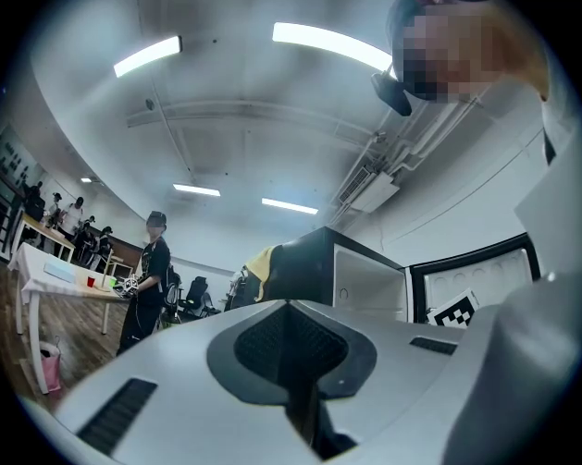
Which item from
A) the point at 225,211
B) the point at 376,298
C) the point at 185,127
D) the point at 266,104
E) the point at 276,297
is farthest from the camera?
the point at 225,211

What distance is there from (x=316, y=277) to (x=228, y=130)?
2991 mm

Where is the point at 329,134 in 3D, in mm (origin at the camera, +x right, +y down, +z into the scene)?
(638, -1616, 1965)

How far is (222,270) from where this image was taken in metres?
3.578

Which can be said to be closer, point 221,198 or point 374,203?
point 374,203

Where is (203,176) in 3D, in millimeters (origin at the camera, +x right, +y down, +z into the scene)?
(-2324, -1488, 3183)

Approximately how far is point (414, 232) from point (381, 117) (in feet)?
6.417

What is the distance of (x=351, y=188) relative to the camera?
2431 mm

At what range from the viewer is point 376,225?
9.515 ft

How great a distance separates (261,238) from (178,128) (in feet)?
11.148

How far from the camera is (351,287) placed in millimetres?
513

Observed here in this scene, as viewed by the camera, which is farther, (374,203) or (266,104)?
(374,203)

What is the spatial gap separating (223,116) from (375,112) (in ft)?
8.064

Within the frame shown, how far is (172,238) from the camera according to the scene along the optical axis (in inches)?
136.21

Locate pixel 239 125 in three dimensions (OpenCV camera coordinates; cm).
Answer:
(-90.8, -187.6, 199.4)

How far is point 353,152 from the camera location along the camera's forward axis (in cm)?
226.8

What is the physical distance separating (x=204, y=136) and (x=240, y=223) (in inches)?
97.85

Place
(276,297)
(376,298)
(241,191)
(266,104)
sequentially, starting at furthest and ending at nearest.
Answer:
(241,191), (266,104), (376,298), (276,297)

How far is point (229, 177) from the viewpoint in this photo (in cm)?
319.5

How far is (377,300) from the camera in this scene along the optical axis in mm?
419

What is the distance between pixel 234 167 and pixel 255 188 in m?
0.756

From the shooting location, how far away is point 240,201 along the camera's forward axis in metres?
3.961

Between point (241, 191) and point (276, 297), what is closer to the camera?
point (276, 297)
